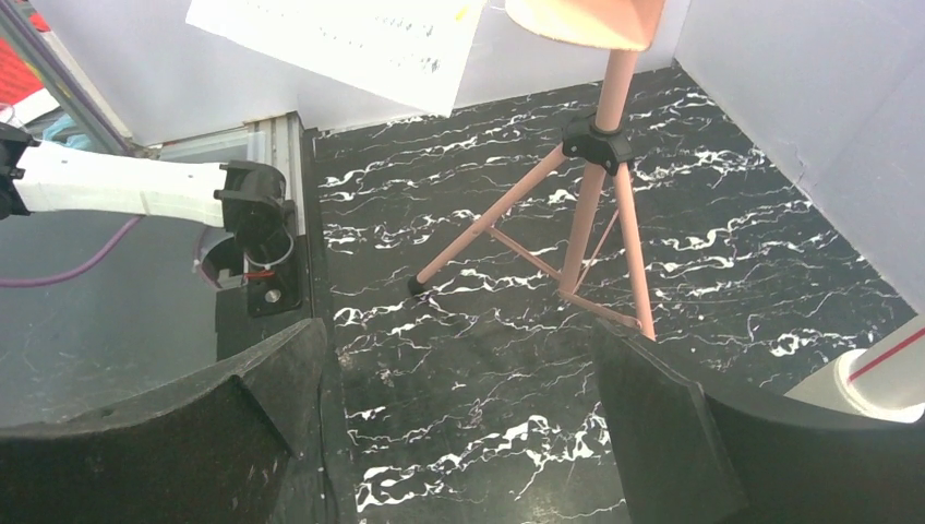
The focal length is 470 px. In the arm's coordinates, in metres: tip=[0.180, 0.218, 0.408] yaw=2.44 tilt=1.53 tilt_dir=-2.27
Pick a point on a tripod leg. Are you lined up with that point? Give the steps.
Tripod leg: pixel (550, 163)
Going straight down, the gripper lands: below the picture
Gap right in the picture ≈ 0.080 m
Gap up in the picture ≈ 0.248 m
Picture right, in the arm's axes = (cos(yaw), sin(yaw)) = (cos(2.44), sin(2.44)) = (-0.764, 0.645)
Picture up, in the arm's axes = (-sin(yaw), cos(yaw)) = (-0.645, -0.764)
Move = gap right * picture right + gap up * picture up = 0.080 * (-0.764, 0.645) + 0.248 * (-0.645, -0.764) = (-0.221, -0.138) m
Target = tip + move = (0.180, 0.218) + (-0.221, -0.138) = (-0.041, 0.080) m
Length of the move = sqrt((-0.221)^2 + (-0.138)^2) = 0.261 m
Lined up (within 0.02 m)? 0.261 >= 0.02, so no
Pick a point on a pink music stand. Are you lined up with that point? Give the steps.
Pink music stand: pixel (605, 24)
Going straight down, the gripper lands: below the picture
Gap right in the picture ≈ 0.042 m
Gap up in the picture ≈ 0.051 m
Picture right, in the arm's axes = (cos(yaw), sin(yaw)) = (cos(2.44), sin(2.44)) = (-0.764, 0.645)
Picture up, in the arm's axes = (-sin(yaw), cos(yaw)) = (-0.645, -0.764)
Move = gap right * picture right + gap up * picture up = 0.042 * (-0.764, 0.645) + 0.051 * (-0.645, -0.764) = (-0.065, -0.012) m
Target = tip + move = (0.180, 0.218) + (-0.065, -0.012) = (0.115, 0.206) m
Length of the move = sqrt((-0.065)^2 + (-0.012)^2) = 0.066 m
Lined up (within 0.02 m)? 0.066 >= 0.02, so no
